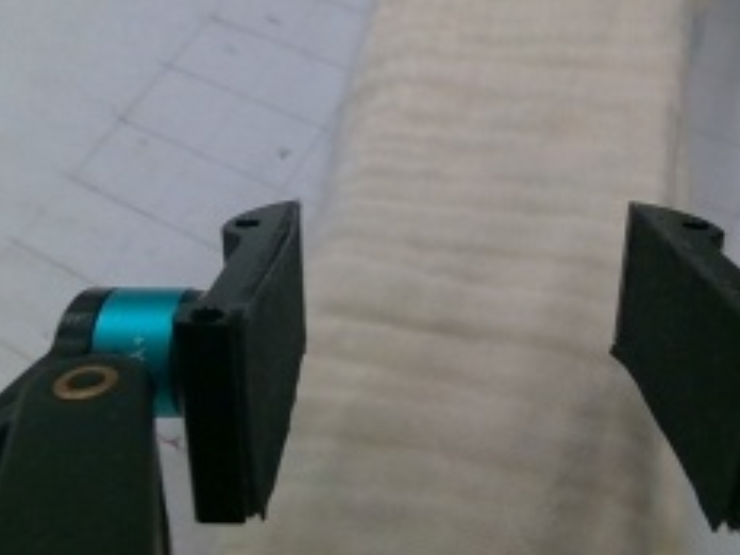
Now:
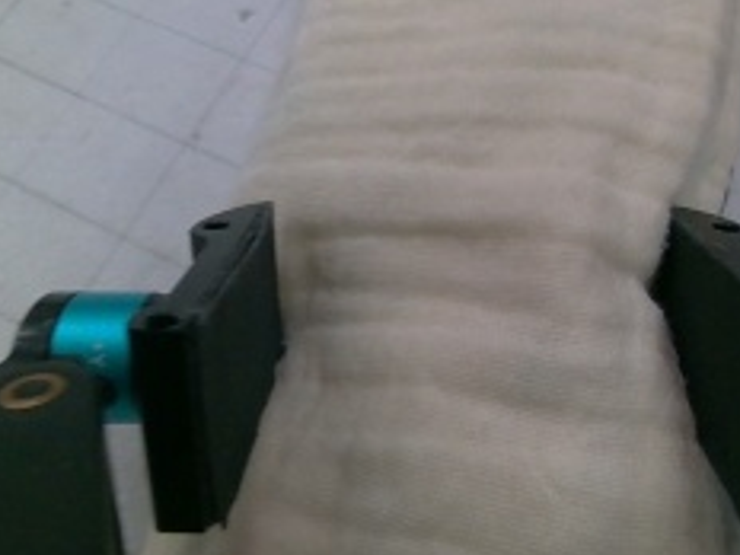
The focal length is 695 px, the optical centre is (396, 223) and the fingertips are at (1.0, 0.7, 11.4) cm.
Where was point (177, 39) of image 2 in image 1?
[229, 173]
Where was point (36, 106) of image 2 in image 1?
[116, 225]
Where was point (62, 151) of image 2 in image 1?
[136, 261]
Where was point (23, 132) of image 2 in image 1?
[106, 245]
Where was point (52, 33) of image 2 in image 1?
[130, 165]
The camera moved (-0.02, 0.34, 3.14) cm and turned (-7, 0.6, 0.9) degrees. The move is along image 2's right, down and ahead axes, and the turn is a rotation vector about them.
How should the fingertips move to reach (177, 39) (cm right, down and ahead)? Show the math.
Match in image 1: (229, 173)
Lens distortion: small
Corrected for the turn = (229, 173) rotated by (7, -0.6, -0.9) degrees = (217, 89)
Parallax in y = 89 − 39 = 50 px
Pixels from centre = 89 − 223 = -134 px
Depth = (focal length × move down − pixels from centre × move ahead) ÷ parallax = (695 × 0.34 − (-134) × 3.14) ÷ 50 = (236.3 − (-420.76)) ÷ 50 = 657.06 ÷ 50 = 13.1 cm
Right of the camera = (x − centre x) × depth ÷ focal length = (177 − 396) × 13.1 ÷ 695 = -4.1 cm
Down from the camera = (y − centre y) × depth ÷ focal length = (39 − 223) × 13.1 ÷ 695 = -3.5 cm
From the fingertips = (right, down, depth) − fingertips = (-4.1, -3.5, 13.1) − (1.0, 0.7, 11.4) = (-5.1, -4.2, 1.7) cm
Between the fingers? no
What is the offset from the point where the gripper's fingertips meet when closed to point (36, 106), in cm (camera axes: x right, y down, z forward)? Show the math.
Match in image 1: (116, 225)
Lens distortion: small
Corrected for the turn = (116, 225) rotated by (7, -0.6, -0.9) degrees = (105, 144)
Parallax in x = 105 − 36 = 69 px
Pixels from centre = 105 − 396 = -291 px
Depth = (focal length × move right − pixels from centre × move ahead) ÷ parallax = (695 × (-0.02) − (-291) × 3.14) ÷ 69 = (-13.9 − (-913.74)) ÷ 69 = 899.84 ÷ 69 = 13.0 cm
Right of the camera = (x − centre x) × depth ÷ focal length = (36 − 396) × 13.0 ÷ 695 = -6.7 cm
Down from the camera = (y − centre y) × depth ÷ focal length = (106 − 223) × 13.0 ÷ 695 = -2.2 cm
From the fingertips = (right, down, depth) − fingertips = (-6.7, -2.2, 13.0) − (1.0, 0.7, 11.4) = (-7.7, -2.9, 1.6) cm
Between the fingers? no
